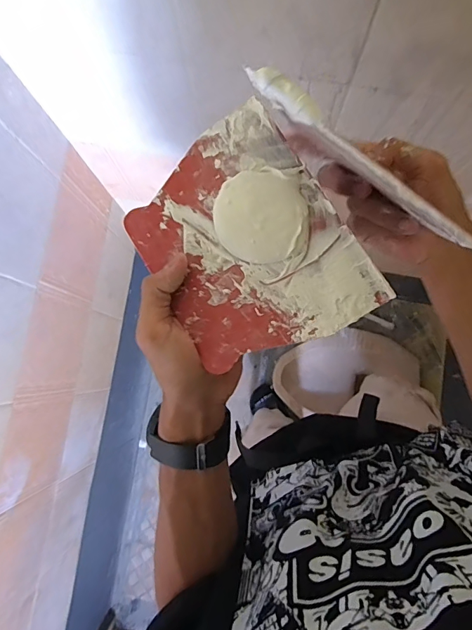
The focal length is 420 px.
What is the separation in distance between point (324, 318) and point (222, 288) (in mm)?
74

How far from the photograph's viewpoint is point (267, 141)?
0.988ft

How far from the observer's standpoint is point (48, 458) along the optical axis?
89.6 centimetres

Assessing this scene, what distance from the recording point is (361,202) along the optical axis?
13.30 inches

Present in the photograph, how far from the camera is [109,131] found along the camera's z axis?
2.428ft

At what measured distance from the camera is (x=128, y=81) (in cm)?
59.3

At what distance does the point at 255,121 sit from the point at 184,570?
369 mm

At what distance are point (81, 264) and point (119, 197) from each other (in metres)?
0.214

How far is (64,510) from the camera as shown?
102.4cm

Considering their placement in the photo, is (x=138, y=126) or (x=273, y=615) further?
(x=138, y=126)

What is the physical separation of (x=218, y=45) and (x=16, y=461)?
74.2 centimetres

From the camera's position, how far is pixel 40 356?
0.805m

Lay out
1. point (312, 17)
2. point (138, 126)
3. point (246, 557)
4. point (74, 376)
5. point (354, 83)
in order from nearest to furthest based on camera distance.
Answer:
point (246, 557) → point (312, 17) → point (354, 83) → point (138, 126) → point (74, 376)

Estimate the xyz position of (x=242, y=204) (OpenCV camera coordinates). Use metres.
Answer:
(0.005, -0.076, 0.290)

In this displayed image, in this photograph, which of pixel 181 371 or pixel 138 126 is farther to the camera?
pixel 138 126

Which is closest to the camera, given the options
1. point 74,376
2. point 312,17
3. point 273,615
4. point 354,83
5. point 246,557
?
point 273,615

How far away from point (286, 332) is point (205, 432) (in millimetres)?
105

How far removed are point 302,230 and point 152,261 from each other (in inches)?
4.37

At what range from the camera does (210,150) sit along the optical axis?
308 millimetres

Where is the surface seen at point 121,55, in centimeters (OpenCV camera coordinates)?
(-14.7, -33.4, 54.2)

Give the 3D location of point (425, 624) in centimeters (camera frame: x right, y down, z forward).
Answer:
(10.0, 16.2, 22.1)

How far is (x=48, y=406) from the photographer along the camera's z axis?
87.3 cm

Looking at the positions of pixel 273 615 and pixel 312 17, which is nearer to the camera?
pixel 273 615
